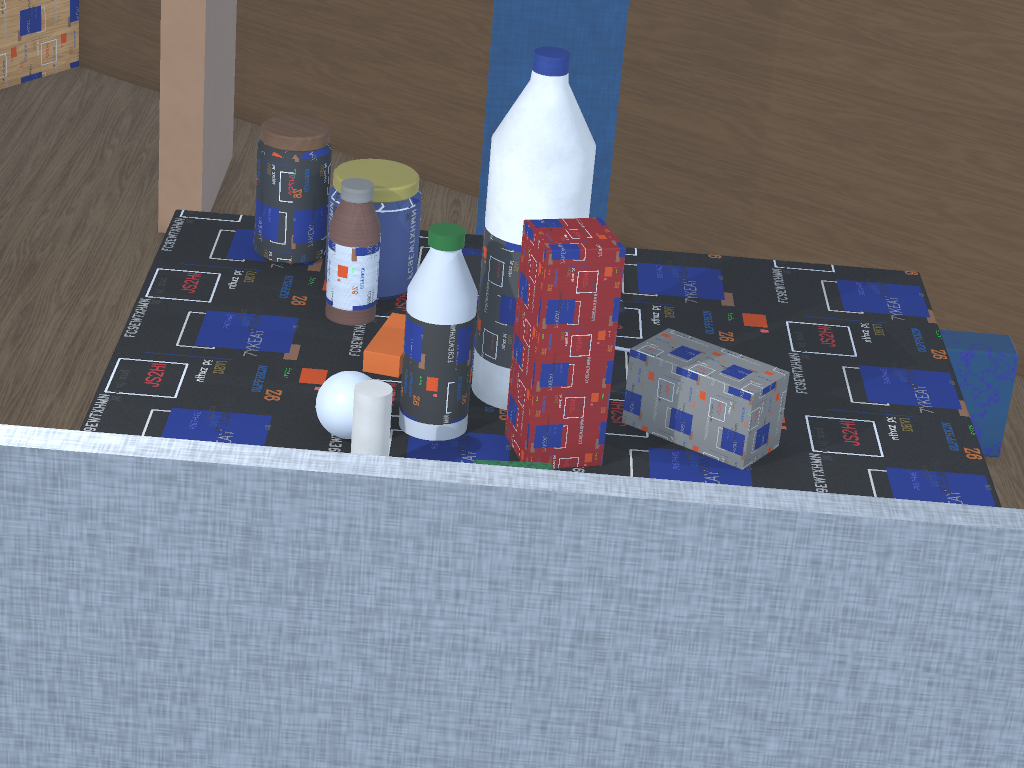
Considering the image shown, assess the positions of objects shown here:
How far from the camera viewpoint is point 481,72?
16.053 feet

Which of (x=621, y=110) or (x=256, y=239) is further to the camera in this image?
(x=621, y=110)

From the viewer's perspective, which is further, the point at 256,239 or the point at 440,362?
the point at 256,239

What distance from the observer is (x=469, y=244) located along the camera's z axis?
2.281m

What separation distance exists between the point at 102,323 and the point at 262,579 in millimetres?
3302

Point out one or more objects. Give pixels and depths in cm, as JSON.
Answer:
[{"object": "box", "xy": [564, 341], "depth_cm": 180.8}, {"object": "cylinder", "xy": [371, 418], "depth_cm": 177.4}]

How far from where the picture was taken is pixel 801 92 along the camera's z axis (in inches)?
175.51

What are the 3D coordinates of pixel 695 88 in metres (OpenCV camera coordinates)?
(0.375, -0.604, 4.595)

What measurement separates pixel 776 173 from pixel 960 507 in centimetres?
356.9

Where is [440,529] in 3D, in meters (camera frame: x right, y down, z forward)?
(-0.033, 0.066, 1.022)

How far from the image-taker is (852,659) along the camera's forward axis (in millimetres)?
1047

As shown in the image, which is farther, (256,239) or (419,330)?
(256,239)

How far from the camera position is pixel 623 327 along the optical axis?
212.7cm

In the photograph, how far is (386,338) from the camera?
2014mm

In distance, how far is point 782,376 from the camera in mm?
1890

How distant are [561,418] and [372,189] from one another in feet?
1.094

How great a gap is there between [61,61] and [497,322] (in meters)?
3.854

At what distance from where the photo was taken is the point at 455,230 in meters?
1.836
